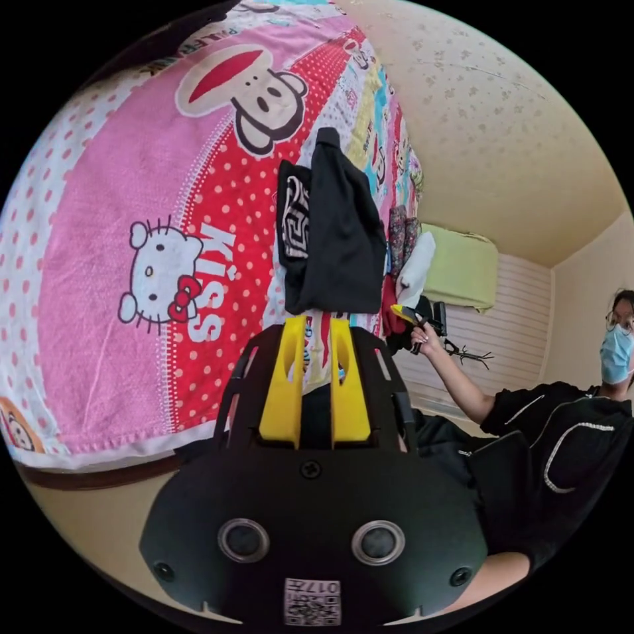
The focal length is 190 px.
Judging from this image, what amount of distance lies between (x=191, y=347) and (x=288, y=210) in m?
0.203

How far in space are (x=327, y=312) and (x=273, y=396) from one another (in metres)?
0.322

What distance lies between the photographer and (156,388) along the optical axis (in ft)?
0.431

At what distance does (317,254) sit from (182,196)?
0.660 ft

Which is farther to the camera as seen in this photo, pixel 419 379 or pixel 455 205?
pixel 419 379

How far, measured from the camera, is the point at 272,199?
222 millimetres

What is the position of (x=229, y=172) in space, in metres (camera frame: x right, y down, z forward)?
(-0.101, -0.166, 0.164)

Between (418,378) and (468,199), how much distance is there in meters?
2.511

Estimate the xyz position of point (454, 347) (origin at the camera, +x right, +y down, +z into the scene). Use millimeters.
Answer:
(1865, 393, 2116)

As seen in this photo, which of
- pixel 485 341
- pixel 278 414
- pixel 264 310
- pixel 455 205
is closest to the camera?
pixel 278 414

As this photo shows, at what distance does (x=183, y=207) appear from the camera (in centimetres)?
13.7

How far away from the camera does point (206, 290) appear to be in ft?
0.573

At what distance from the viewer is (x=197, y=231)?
15.6cm

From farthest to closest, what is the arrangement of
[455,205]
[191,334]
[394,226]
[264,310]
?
[455,205] → [394,226] → [264,310] → [191,334]

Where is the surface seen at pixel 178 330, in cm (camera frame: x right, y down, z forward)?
(-13.4, 1.2, 15.3)

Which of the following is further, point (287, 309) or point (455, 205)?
point (455, 205)

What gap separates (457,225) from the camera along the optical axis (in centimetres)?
186.0

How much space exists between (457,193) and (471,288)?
1.216 m

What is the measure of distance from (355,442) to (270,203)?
26.6cm

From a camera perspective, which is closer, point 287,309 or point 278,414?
point 278,414

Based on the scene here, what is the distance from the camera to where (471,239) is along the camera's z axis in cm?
186.9

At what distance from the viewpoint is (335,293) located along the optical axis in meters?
0.353

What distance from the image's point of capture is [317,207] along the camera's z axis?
267 mm
